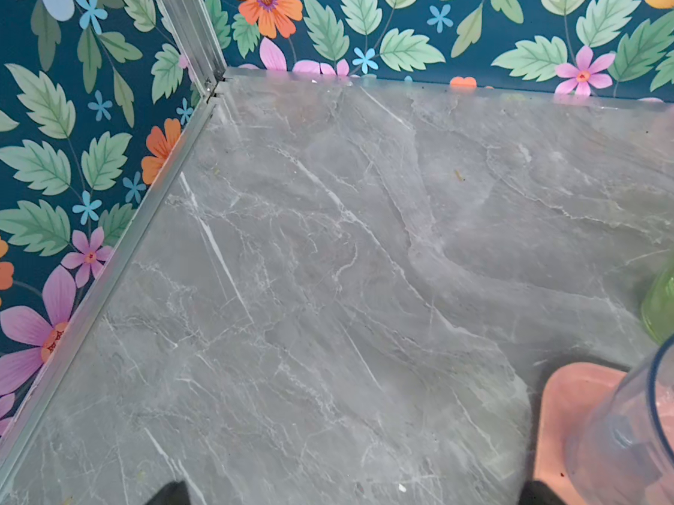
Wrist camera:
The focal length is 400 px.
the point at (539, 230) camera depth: 370 millimetres
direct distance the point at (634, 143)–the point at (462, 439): 339 millimetres
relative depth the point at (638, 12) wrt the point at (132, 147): -112 millimetres
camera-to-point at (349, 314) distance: 355 millimetres
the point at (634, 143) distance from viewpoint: 405 millimetres
